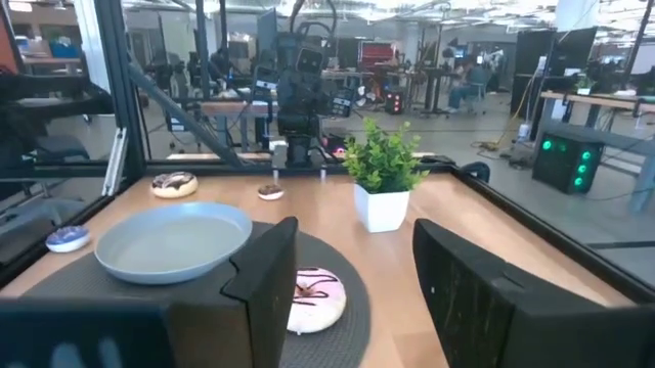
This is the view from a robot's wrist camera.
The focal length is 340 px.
Is the direct distance between the cream donut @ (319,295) and the gripper's fingertips at most 50 centimeters? Reply YES or NO.
YES.
Please indicate whether the robot's gripper is to the left or right of the small potted plant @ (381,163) in the image.
left
Hey, can you tell me whether the small potted plant is closer to the camera or farther from it than the cream donut?
farther
in the photo, does the small potted plant have to go down or up to get to the cream donut?
down
